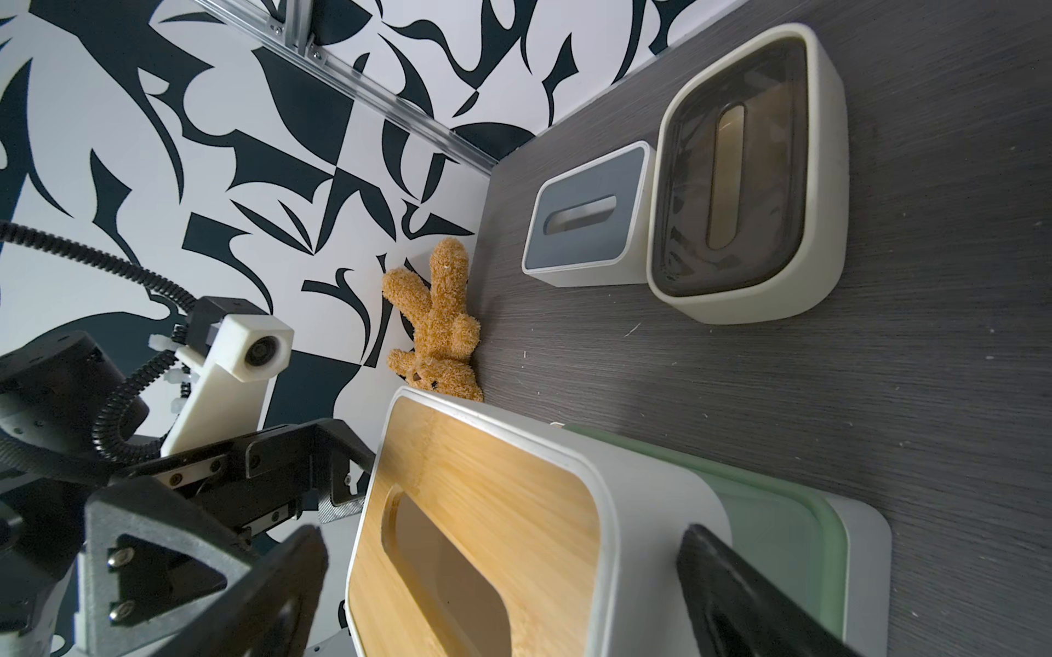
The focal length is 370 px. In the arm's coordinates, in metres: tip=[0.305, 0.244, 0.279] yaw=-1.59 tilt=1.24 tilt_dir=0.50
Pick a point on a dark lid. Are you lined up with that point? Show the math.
Dark lid: at (732, 167)
Where the gripper would land if it went straight down: (545, 542)
Error right in the picture ≈ 0.028 m
Error up in the picture ≈ 0.238 m
Picture right, in the arm's axes = (cos(yaw), sin(yaw)) = (cos(-1.59), sin(-1.59)) = (-0.019, -1.000)
Picture up, in the arm's axes = (-sin(yaw), cos(yaw)) = (1.000, -0.019)
Move = error right * picture right + error up * picture up = 0.028 * (-0.019, -1.000) + 0.238 * (1.000, -0.019) = (0.237, -0.033) m
New position = tip + move = (0.305, 0.244) + (0.237, -0.033) = (0.542, 0.211) m
Distance to move = sqrt(0.237^2 + (-0.033)^2) = 0.239 m
Lined up (within 0.02 m)? 0.239 >= 0.02, so no
